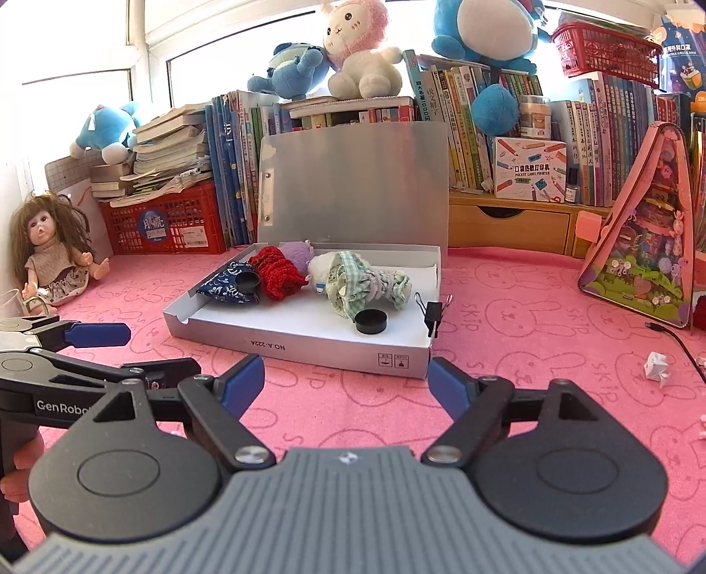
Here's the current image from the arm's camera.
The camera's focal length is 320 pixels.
distant one of pixel (215,288), pixel (313,490): pixel (215,288)
distance between pixel (371,206) and pixel (215,288): 0.257 m
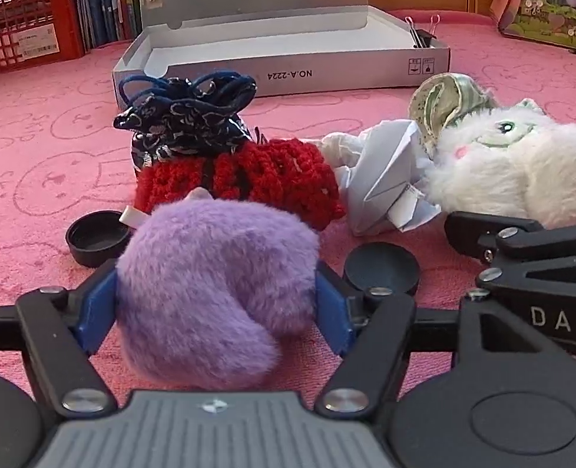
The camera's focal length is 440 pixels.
distant one of pixel (3,296), pixel (268,27): pixel (268,27)
distance between pixel (287,368) and pixel (544,53): 0.546 m
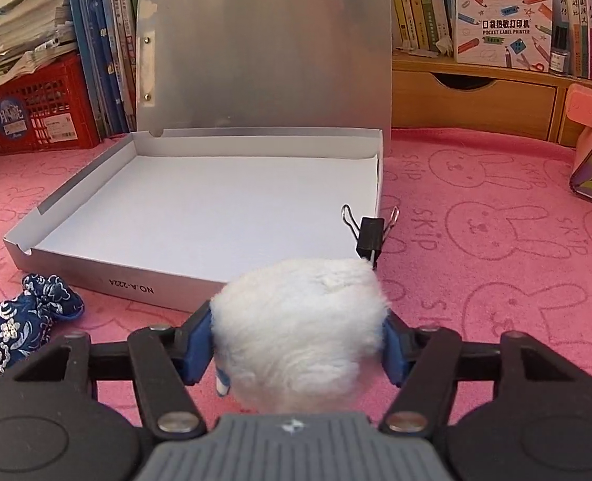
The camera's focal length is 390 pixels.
distant one of pixel (307,370), pixel (204,144): pixel (204,144)
distance between pixel (111,222) and pixel (204,144): 0.142 m
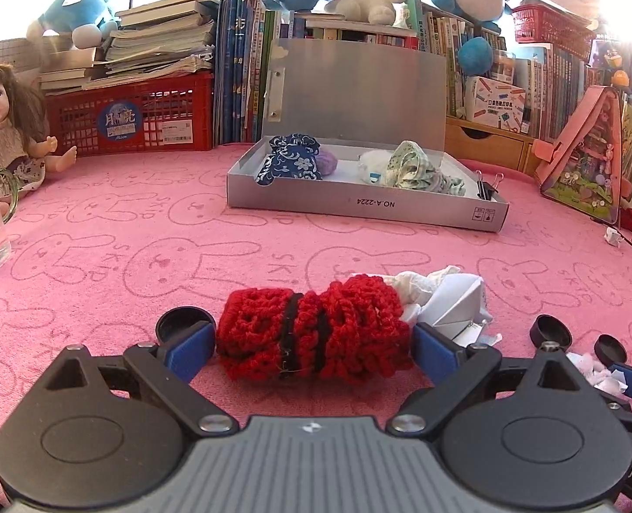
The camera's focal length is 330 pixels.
distant one of pixel (561,223), pixel (146,82): pixel (146,82)
distance between pixel (146,82) and pixel (223,134): 0.178 m
